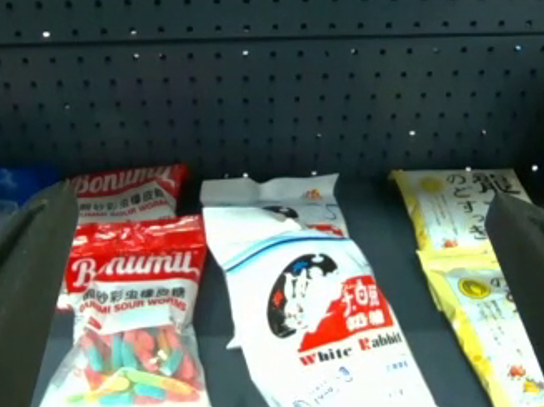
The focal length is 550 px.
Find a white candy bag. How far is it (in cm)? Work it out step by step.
Pixel: (336, 377)
Edge pixels: (240, 340), (381, 294)
Span in pixels = sqrt((381 - 240)**2 + (340 - 294)**2) = 148 px
True span ~ 11.6 cm
Depth = focal length * true span / span in pixels = 550 * 11.6 / 148 = 43.1 cm
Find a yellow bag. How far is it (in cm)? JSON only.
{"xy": [466, 281], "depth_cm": 47.6}
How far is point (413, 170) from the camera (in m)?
0.589
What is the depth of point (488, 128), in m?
0.556
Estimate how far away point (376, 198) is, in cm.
57.7
